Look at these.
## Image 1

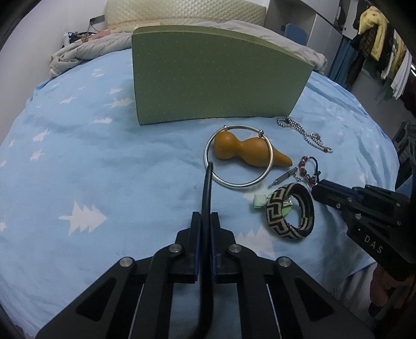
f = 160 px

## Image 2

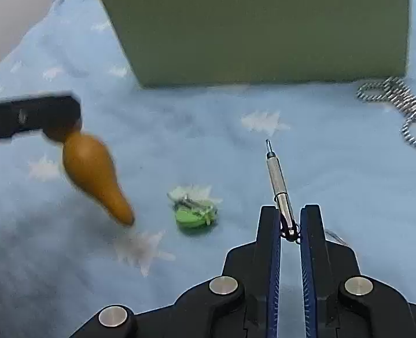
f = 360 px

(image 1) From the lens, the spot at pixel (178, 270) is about 7 centimetres away.
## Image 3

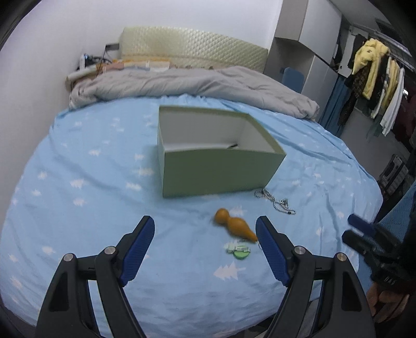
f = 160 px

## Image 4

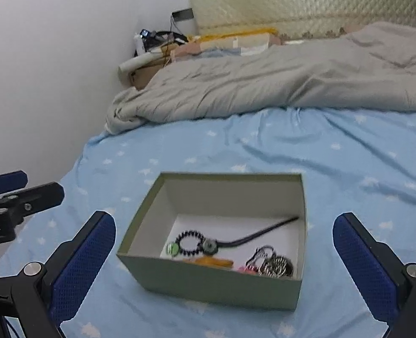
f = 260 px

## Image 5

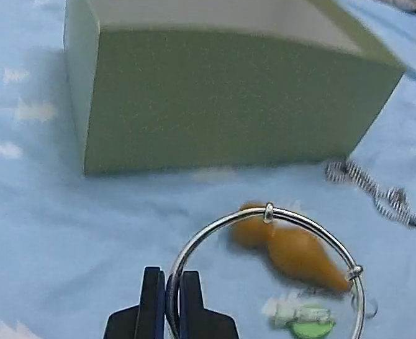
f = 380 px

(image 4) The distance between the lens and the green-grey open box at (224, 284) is 30 centimetres.
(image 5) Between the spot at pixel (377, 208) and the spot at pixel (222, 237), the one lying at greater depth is the spot at pixel (377, 208).
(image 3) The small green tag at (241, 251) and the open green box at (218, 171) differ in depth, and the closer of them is the small green tag.
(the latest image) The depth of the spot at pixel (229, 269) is 23 centimetres.
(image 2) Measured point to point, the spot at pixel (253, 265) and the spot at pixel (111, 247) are 16 centimetres apart.
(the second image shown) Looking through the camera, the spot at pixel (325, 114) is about 24 centimetres away.
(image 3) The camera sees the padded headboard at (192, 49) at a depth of 137 centimetres.
